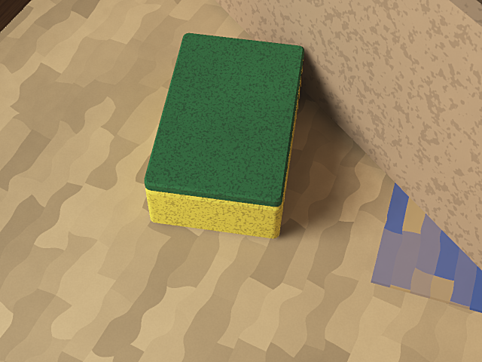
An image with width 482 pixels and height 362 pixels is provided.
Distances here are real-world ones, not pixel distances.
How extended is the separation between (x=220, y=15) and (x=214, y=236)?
151 millimetres

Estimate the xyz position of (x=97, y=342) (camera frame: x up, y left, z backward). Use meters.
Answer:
(-0.071, 0.063, -0.346)

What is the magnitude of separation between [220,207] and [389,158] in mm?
90

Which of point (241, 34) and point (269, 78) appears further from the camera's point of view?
point (241, 34)

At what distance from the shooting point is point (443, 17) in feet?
0.99

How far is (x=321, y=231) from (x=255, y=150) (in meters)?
0.05

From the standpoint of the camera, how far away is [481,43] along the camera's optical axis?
0.957ft

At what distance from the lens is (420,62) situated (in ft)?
1.08

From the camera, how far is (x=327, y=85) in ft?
1.32

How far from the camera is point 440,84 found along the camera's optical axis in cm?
32.4

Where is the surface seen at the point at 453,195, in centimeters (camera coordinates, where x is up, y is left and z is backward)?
(-0.7, -9.6, -35.6)

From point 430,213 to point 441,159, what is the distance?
39mm

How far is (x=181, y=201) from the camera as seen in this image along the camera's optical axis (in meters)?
0.36

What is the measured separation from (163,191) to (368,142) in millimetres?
110

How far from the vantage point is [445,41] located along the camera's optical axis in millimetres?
309

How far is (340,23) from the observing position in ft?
1.20

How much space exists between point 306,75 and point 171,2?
0.345ft

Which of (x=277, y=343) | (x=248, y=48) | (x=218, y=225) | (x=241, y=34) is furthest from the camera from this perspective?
(x=241, y=34)

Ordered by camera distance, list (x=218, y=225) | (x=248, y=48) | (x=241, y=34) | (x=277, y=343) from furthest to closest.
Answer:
(x=241, y=34) > (x=248, y=48) > (x=218, y=225) > (x=277, y=343)

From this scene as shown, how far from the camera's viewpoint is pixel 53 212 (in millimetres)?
385

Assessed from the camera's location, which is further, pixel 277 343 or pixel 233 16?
pixel 233 16

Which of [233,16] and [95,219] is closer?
[95,219]

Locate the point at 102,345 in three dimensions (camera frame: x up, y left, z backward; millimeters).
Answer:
(-72, 61, -346)
